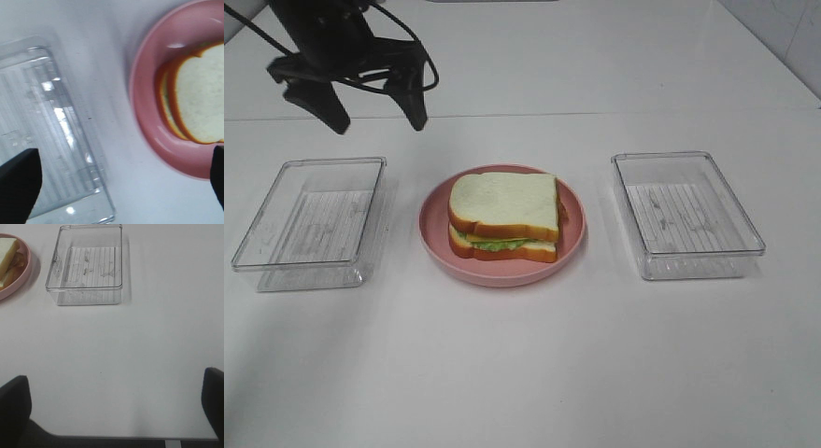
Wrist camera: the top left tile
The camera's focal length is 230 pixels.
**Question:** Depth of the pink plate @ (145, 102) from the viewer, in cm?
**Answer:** ~26.9 centimeters.

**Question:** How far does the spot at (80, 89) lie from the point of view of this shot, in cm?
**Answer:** ~26.3 centimeters.

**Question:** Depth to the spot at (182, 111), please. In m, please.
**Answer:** ~0.229 meters.

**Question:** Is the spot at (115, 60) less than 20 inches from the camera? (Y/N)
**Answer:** Y.

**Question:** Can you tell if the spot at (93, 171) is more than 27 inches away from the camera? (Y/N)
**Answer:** N.

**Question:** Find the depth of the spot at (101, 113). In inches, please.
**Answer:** ~10.7 inches.

